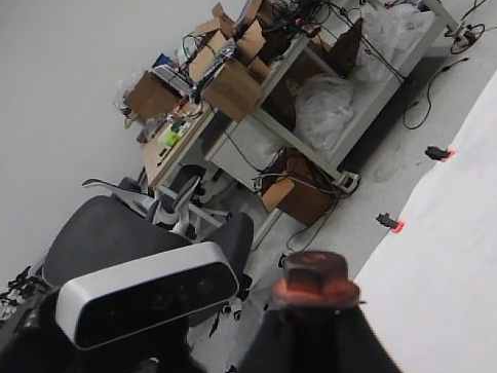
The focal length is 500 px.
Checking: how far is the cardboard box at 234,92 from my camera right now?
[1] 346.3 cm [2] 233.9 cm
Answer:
2
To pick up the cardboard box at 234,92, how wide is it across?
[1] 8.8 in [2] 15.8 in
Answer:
1
